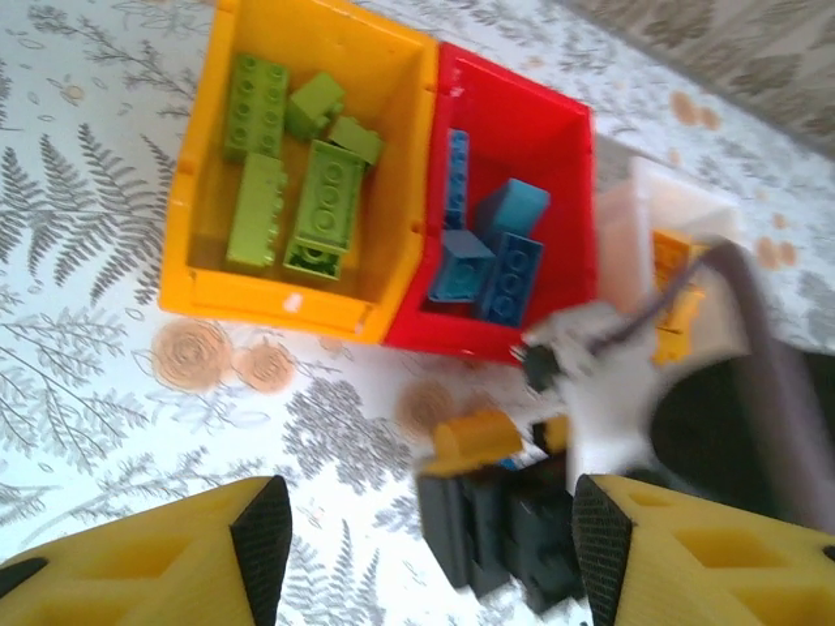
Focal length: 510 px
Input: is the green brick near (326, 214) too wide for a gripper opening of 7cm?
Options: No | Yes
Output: No
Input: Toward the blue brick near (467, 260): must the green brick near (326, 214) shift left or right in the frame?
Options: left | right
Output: right
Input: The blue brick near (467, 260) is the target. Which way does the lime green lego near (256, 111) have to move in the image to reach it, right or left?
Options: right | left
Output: right
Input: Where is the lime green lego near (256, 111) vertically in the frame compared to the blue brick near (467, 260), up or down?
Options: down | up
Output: up
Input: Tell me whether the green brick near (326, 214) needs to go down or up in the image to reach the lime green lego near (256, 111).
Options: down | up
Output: up
